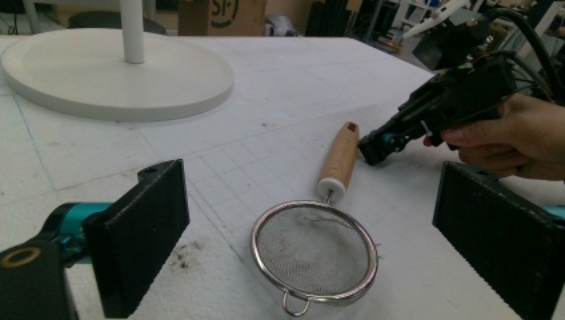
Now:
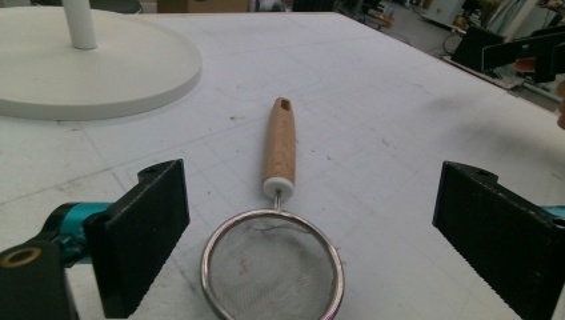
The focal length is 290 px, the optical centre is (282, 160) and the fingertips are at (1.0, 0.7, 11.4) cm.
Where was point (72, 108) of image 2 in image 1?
[129, 111]
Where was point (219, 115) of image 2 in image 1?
[252, 121]
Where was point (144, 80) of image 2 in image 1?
[187, 90]
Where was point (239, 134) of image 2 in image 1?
[271, 137]
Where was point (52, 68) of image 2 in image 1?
[110, 78]
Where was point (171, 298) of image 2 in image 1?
[223, 265]
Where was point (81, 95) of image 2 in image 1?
[136, 100]
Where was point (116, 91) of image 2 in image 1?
[164, 98]
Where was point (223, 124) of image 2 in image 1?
[256, 129]
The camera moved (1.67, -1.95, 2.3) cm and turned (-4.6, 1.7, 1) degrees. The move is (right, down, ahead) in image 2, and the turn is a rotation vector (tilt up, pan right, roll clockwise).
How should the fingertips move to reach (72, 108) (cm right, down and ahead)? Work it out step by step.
Match in image 1: (129, 111)
Lens distortion: small
Without the rotation = (129, 111) rotated by (4.6, -1.7, -1) degrees = (114, 89)
Shift in x = 114 - 72 = 42 px
Pixels from centre = 114 - 282 = -168 px
Depth = (focal length × move right - pixels from centre × move ahead) / shift = (290 × 1.67 - (-168) × 2.3) / 42 = (484.3 - (-386.4)) / 42 = 870.7 / 42 = 20.7 cm
Right of the camera ≈ -15.2 cm
Down from the camera ≈ -3.7 cm
From the fingertips = (right, down, depth) - fingertips = (-15.2, -3.7, 20.7) - (1.0, 0.7, 11.4) = (-16.2, -4.4, 9.3) cm
Between the fingers? no
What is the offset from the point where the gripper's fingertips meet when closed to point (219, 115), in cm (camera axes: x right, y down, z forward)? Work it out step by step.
Match in image 1: (252, 121)
Lens distortion: small
Without the rotation = (252, 121) rotated by (4.6, -1.7, -1) degrees = (242, 97)
Shift in x = 242 - 219 = 23 px
Pixels from centre = 242 - 282 = -40 px
Depth = (focal length × move right - pixels from centre × move ahead) / shift = (290 × 1.67 - (-40) × 2.3) / 23 = (484.3 - (-92)) / 23 = 576.3 / 23 = 25.1 cm
Right of the camera = (x - centre x) × depth / focal length = (219 - 282) × 25.1 / 290 = -5.5 cm
Down from the camera = (y - centre y) × depth / focal length = (115 - 160) × 25.1 / 290 = -3.9 cm
From the fingertips = (right, down, depth) - fingertips = (-5.5, -3.9, 25.1) - (1.0, 0.7, 11.4) = (-6.5, -4.6, 13.7) cm
Between the fingers? no
